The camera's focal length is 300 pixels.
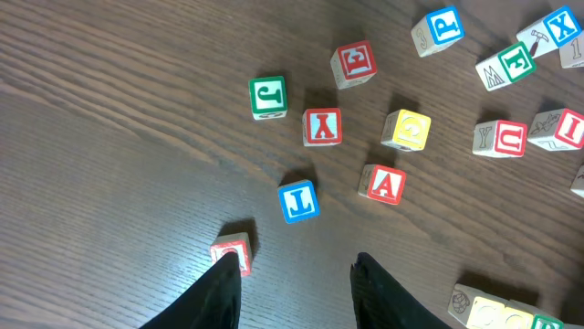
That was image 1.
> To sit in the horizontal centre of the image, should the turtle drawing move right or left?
left
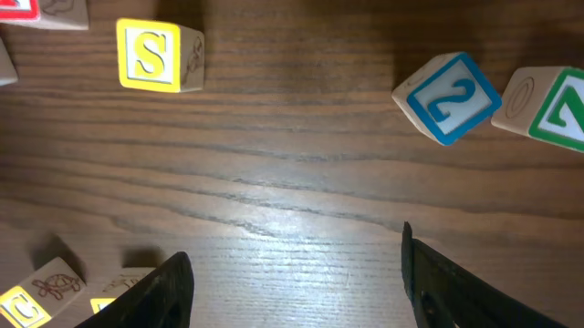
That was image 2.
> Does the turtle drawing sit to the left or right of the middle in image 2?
left
